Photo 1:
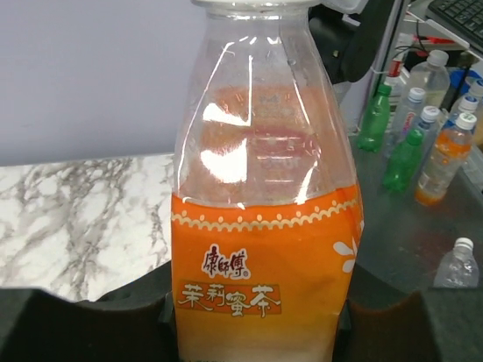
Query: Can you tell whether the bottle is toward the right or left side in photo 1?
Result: right
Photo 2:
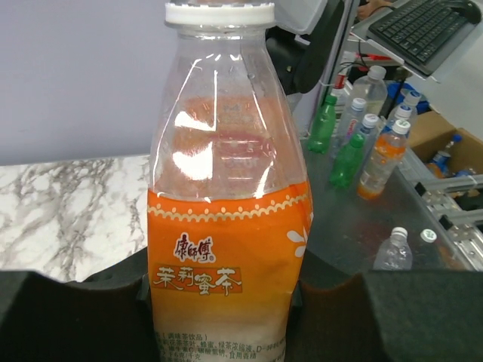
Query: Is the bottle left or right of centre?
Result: right
